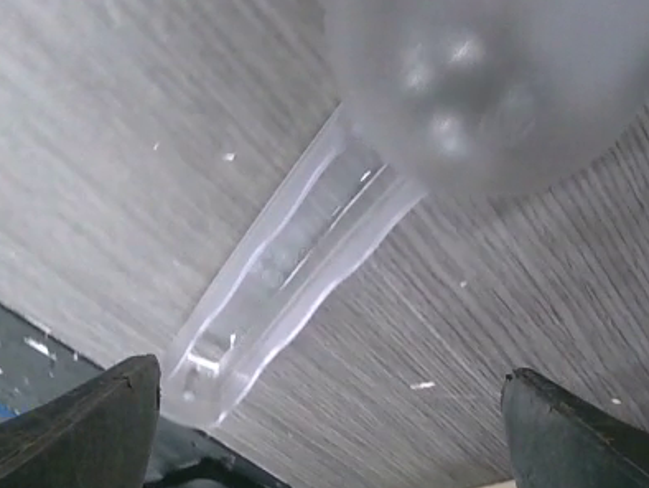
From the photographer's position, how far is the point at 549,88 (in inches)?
4.28

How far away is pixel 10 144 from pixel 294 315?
9.4 centimetres

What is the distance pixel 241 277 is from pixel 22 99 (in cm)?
7.5

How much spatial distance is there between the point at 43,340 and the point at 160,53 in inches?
5.07

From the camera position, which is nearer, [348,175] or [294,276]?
[348,175]

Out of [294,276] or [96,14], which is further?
[294,276]

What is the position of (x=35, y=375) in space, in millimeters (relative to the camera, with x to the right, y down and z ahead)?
(-111, 50, 245)

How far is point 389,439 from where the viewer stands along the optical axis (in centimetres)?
25.6

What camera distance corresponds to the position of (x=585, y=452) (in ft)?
0.32

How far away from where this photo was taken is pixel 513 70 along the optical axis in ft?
0.35

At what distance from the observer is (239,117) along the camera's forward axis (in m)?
0.16

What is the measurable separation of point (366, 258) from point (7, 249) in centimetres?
10.9

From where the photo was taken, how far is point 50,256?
19.9 centimetres

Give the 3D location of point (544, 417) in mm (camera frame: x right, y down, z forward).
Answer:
(41, 32, 116)

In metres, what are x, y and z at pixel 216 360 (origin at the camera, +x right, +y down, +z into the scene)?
(-0.038, 0.041, 0.227)

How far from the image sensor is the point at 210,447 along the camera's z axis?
0.28 metres

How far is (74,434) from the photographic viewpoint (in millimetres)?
102

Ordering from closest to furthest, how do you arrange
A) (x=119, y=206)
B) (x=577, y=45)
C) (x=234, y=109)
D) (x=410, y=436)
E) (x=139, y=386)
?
(x=577, y=45) < (x=139, y=386) < (x=234, y=109) < (x=119, y=206) < (x=410, y=436)

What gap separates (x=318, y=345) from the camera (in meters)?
0.22

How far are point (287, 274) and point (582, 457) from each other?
0.365 ft

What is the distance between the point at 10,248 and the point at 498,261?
0.14 m

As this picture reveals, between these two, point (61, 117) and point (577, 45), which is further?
point (61, 117)

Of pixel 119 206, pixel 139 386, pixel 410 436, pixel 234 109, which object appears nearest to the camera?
pixel 139 386
